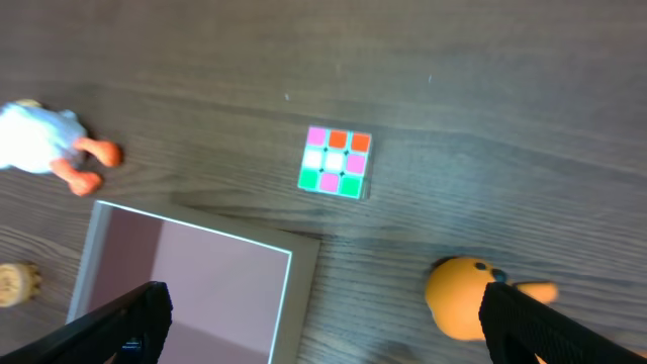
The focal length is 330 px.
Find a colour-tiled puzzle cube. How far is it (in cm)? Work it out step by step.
Pixel: (338, 148)
Endpoints: (303, 156), (367, 167)
Span in the image = √((367 − 303)² + (167 − 156)²) = 65 px
Real span ≈ 5.7 cm
Distance from the camera = focal length × real span / span in the image = 330 × 5.7 / 65 = 28.9 cm
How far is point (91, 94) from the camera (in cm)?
42.8
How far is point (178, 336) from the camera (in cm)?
36.2
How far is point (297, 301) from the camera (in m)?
0.29
